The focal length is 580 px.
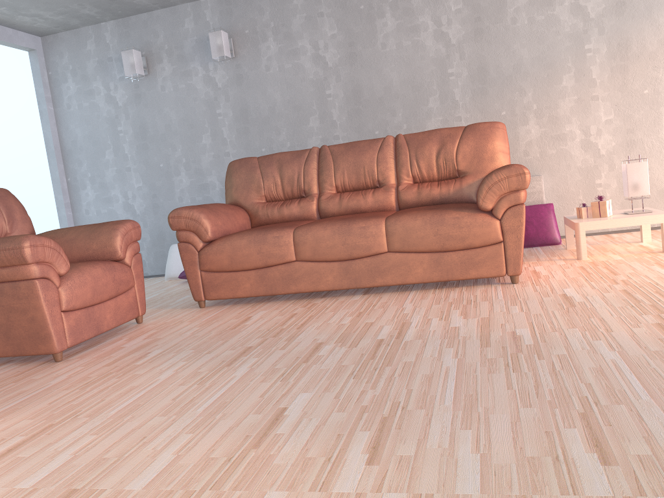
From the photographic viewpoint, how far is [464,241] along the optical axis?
317cm

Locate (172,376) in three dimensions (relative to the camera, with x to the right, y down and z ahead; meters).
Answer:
(-0.63, 0.51, 2.28)

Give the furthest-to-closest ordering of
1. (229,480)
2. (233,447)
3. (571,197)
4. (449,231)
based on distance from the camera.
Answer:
(571,197)
(449,231)
(233,447)
(229,480)

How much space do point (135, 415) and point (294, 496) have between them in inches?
33.5

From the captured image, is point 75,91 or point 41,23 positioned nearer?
point 41,23

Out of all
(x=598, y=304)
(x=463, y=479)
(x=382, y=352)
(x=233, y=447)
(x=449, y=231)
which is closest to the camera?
(x=463, y=479)

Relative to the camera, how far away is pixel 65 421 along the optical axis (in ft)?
6.32

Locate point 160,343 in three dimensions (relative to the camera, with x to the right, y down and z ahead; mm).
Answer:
(-856, 471, 2869)

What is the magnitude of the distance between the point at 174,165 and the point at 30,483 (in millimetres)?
4274

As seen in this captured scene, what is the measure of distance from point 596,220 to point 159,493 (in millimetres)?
3158

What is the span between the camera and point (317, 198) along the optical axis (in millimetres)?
4049

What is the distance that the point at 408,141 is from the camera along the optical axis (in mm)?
3974

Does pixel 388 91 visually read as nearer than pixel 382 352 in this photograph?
No

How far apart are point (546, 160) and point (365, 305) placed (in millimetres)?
2402

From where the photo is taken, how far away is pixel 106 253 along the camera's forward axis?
326 centimetres

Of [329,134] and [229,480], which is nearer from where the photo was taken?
[229,480]

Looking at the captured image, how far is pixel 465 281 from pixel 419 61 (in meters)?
2.22

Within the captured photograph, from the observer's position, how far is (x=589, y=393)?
161 cm

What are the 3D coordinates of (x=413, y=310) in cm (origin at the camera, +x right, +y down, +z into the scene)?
(40, 31, 286)

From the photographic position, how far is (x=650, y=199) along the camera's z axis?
14.8 feet

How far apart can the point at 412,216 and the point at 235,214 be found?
1346mm

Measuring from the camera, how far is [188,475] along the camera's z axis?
143 centimetres

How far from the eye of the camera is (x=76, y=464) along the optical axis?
1.58 metres
